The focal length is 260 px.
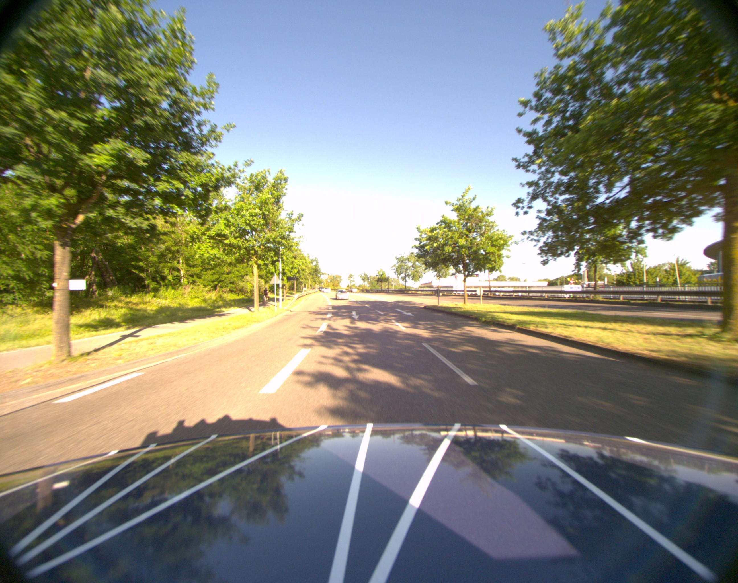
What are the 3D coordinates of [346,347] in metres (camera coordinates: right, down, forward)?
(-0.74, 1.61, 7.83)

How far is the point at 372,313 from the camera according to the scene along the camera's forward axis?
17780mm

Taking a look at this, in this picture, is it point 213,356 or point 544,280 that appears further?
point 544,280

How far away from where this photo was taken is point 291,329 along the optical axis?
39.4ft

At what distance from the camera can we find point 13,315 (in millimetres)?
11937

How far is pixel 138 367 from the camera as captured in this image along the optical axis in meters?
6.16

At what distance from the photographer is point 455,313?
44.6 feet

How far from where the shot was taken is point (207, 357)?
24.2 feet

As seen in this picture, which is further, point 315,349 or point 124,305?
point 124,305

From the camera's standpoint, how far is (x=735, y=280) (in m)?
5.33

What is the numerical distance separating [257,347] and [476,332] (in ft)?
23.9

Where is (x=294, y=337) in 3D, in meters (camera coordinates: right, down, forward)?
(-2.90, 1.65, 9.92)

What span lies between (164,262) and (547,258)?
3333cm

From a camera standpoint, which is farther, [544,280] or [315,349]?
[544,280]

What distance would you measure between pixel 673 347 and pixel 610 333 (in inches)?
69.3

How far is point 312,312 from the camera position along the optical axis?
65.4ft

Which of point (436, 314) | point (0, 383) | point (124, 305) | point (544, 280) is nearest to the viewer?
point (0, 383)

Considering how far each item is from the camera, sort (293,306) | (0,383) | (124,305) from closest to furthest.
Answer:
(0,383)
(124,305)
(293,306)

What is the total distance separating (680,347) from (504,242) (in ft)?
40.3

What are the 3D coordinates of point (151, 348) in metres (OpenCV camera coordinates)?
(-6.52, 1.61, 7.71)

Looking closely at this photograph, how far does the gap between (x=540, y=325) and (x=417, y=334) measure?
4001mm

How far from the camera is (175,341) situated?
8.76 m

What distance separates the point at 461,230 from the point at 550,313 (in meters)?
7.01
